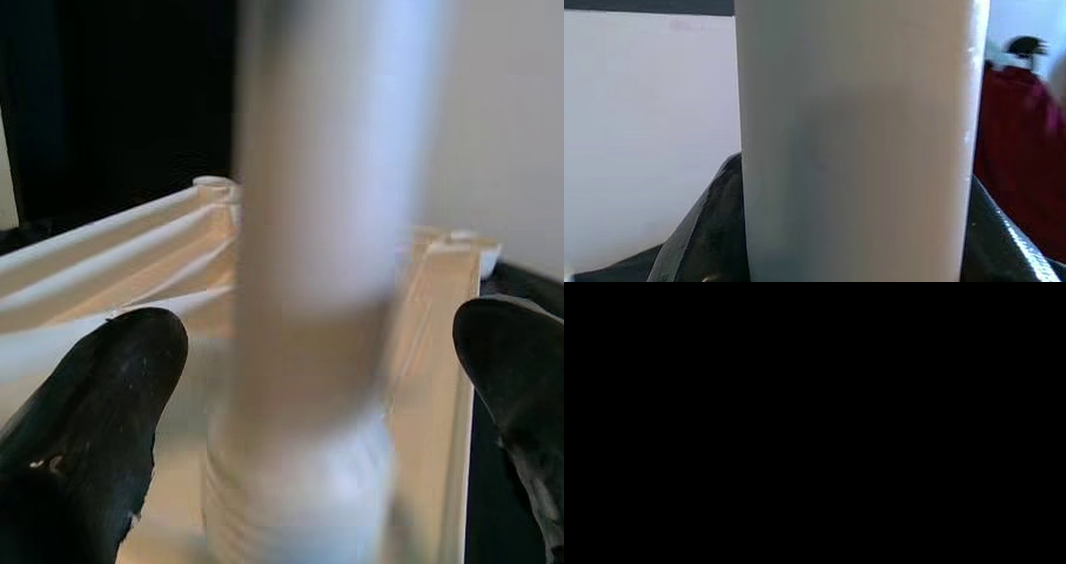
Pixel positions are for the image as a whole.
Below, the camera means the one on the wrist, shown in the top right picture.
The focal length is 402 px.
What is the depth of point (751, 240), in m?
0.06
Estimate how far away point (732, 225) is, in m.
0.07
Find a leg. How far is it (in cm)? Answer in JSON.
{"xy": [859, 132], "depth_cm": 5.4}
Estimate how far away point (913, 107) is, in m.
0.05
